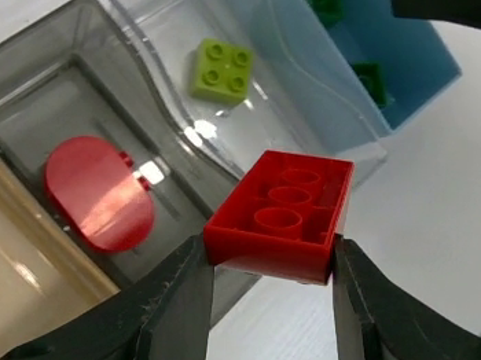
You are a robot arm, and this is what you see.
What is the Euclidean distance between the square red lego @ (278, 223) and the green brick @ (223, 70), in m? Leave out the unit.
0.198
Depth of the square red lego @ (278, 223) from the viewer, in m? Leave out the unit.
0.148
Edge to edge, how wide is the green brick @ (223, 70), in m? Leave out the unit.
0.033
How far is the green brick @ (223, 70) from where the picture was taken, in m? Leave out the unit.
0.326
